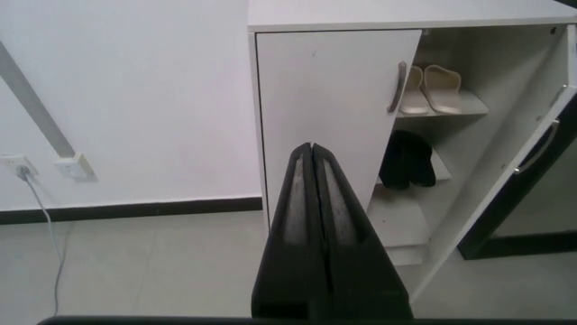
Taking the point at [517, 63] as the reference, the point at [232, 30] is farther away by eleven centimetres.
Seen from the camera, the point at [111, 60] lies at a depth of sixty-six centimetres.
The point at [132, 311] is at a depth of eighty-one centimetres.
From the camera's viewpoint, the closer of the point at [443, 268] and the point at [399, 63] is the point at [399, 63].
